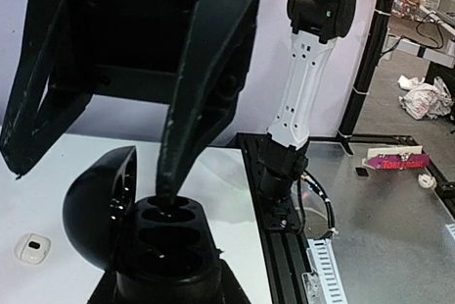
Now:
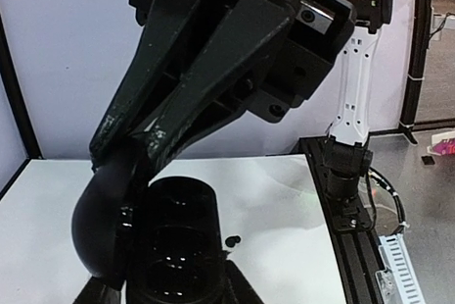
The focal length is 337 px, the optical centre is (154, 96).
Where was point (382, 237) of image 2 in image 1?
[310, 240]
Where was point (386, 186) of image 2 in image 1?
[318, 191]
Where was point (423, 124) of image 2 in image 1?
[360, 136]
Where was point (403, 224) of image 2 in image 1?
[332, 230]
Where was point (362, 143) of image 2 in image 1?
[297, 147]
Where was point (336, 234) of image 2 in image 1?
[265, 232]
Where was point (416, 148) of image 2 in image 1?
[351, 159]
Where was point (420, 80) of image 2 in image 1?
[364, 95]
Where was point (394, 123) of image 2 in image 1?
[333, 131]
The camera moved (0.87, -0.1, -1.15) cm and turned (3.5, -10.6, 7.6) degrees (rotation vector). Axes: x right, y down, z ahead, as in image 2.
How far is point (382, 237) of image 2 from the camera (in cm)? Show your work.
Same point in image 1: (310, 240)
Lens distortion: too large to triangulate
Depth ≈ 44.9 cm
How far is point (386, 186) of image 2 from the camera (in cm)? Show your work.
Same point in image 1: (318, 191)
Lens distortion: too large to triangulate
Depth ≈ 51.6 cm
